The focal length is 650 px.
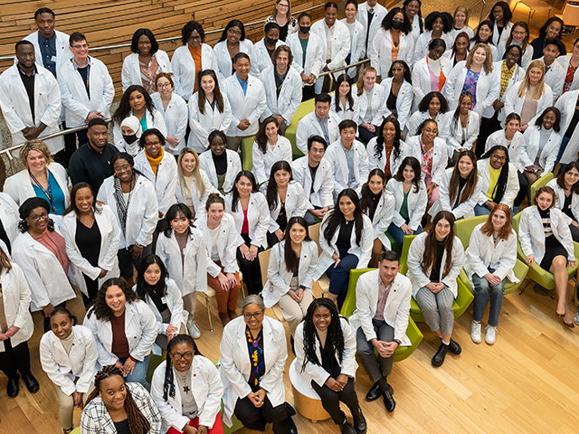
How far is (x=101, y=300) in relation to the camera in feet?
14.0

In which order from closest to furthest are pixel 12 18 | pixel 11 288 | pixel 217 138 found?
pixel 11 288 → pixel 217 138 → pixel 12 18

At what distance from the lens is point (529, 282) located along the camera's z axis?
5.97 metres

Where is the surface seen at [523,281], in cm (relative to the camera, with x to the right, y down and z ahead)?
(211, 58, 586)

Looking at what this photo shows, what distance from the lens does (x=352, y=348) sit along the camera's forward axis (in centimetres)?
443

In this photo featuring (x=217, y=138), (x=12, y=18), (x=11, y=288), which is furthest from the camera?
(x=12, y=18)

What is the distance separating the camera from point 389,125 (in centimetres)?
608

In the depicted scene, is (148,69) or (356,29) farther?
(356,29)

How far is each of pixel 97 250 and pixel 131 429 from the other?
4.75 feet

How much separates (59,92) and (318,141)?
227cm

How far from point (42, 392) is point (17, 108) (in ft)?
7.84

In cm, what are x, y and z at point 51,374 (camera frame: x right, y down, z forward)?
(-155, 103, 422)

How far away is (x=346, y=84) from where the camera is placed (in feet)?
21.5

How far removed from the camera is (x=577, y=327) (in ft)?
18.2

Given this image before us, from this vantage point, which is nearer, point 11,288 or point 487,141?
point 11,288

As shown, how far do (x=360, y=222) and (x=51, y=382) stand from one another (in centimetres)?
266

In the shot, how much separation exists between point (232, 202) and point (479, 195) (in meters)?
2.34

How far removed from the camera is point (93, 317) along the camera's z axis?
430cm

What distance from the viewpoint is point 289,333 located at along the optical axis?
525 centimetres

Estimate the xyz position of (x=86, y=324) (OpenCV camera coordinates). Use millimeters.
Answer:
(-1359, 718, 4334)

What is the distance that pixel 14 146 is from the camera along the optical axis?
5243 mm

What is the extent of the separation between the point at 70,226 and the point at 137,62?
2102 mm
